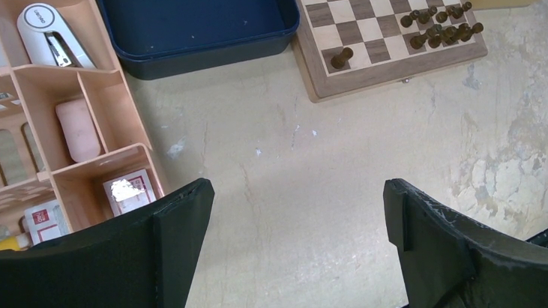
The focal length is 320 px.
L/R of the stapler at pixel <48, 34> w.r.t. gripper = left
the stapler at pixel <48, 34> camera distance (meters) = 0.268
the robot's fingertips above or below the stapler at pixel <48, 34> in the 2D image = below
